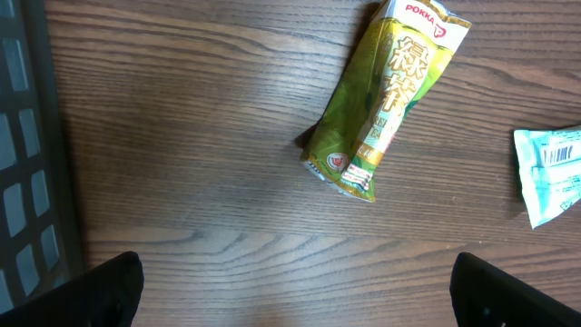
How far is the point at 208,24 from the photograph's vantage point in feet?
0.67

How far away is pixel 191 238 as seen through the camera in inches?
9.85

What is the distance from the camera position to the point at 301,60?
218mm

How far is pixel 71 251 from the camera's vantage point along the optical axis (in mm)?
219

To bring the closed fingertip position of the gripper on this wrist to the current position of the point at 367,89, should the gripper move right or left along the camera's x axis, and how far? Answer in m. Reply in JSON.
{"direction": "right", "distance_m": 0.050}

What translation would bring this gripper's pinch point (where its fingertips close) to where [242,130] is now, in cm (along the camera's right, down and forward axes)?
(-3.7, -6.0, 13.3)

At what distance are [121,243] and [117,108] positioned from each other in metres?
0.11

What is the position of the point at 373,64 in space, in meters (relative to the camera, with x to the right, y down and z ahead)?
(0.052, -0.063, 0.186)

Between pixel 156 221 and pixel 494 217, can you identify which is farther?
pixel 494 217

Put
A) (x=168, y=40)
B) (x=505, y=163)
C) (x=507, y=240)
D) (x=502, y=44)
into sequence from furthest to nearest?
(x=507, y=240) → (x=505, y=163) → (x=502, y=44) → (x=168, y=40)

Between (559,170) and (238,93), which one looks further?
(559,170)

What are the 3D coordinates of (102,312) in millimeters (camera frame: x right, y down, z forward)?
(-50, 39, 78)

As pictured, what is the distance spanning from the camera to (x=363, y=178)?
179 mm

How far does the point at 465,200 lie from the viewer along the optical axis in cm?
26.7

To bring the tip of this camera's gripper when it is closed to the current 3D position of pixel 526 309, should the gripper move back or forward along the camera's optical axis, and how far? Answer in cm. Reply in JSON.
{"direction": "back", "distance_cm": 3.3}

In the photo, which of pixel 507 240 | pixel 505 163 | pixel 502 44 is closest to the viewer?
pixel 502 44

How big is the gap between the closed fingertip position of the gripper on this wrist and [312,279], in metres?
0.20

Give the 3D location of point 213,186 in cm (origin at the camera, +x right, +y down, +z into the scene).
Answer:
(-6.3, 1.8, 23.9)

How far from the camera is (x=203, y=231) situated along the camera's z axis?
24.9cm

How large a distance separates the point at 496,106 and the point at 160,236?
0.30 metres

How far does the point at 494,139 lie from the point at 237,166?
0.22 metres

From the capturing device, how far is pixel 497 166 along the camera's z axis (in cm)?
26.1

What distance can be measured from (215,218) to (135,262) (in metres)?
0.16

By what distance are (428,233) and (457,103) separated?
120 millimetres

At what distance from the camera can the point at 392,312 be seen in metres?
0.30

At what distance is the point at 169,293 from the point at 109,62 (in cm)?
19.8

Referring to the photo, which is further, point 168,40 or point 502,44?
point 502,44
